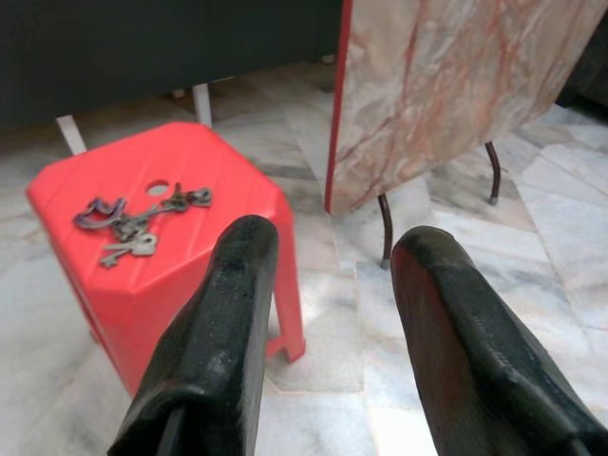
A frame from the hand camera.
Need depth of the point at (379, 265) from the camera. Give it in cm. Its depth is about 98.5 cm.
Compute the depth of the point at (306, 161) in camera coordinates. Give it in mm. It's about 1240 mm away.
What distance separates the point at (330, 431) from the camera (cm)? I'd estimate 71.6 cm.
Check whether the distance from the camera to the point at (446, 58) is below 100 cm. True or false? true
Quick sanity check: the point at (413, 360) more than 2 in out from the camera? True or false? true
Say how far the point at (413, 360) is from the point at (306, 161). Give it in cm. 117.6 cm
